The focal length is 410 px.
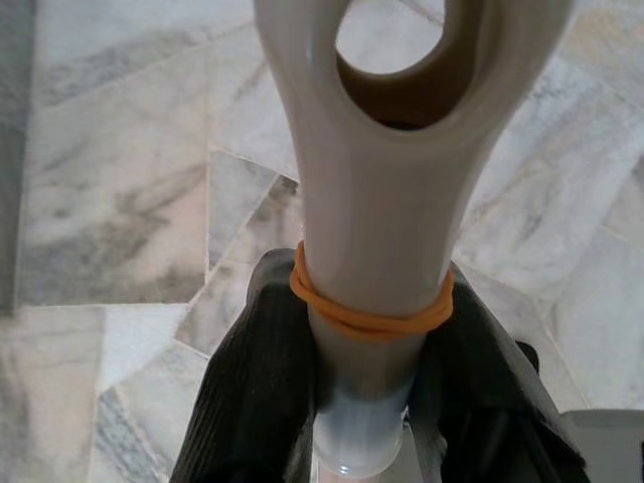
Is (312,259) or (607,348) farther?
(607,348)

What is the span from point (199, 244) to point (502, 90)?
66.6 centimetres

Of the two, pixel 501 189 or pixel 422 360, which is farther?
pixel 501 189

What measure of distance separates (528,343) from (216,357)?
716mm

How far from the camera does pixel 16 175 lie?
26.79 inches

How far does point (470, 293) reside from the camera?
0.241 ft

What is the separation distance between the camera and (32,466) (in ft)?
2.132

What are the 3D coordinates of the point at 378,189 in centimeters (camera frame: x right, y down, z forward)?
(0.8, -0.8, 6.3)

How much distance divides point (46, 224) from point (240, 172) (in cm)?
33.8

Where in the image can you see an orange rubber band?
[374,323]

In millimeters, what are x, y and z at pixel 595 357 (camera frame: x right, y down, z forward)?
(444, 195, 670)

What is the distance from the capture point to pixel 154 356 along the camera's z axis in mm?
665

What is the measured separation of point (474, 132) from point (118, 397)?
74.6cm

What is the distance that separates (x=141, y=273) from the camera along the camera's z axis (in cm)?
67.8

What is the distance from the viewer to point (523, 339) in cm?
67.0

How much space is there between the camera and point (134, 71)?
0.712 meters

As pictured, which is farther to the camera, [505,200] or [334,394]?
[505,200]

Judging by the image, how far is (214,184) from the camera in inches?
27.27
